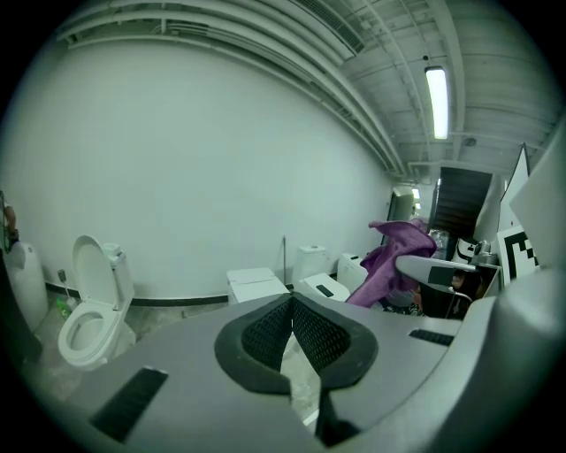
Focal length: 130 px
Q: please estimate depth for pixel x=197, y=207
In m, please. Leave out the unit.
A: 1.07
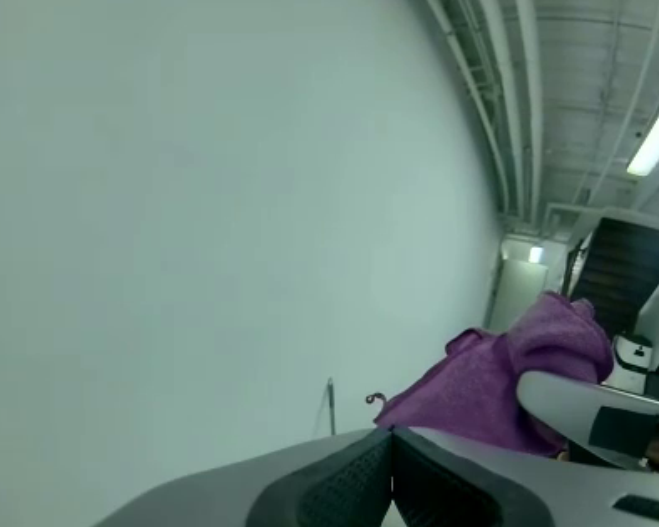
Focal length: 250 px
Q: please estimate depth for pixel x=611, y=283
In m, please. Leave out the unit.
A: 2.59
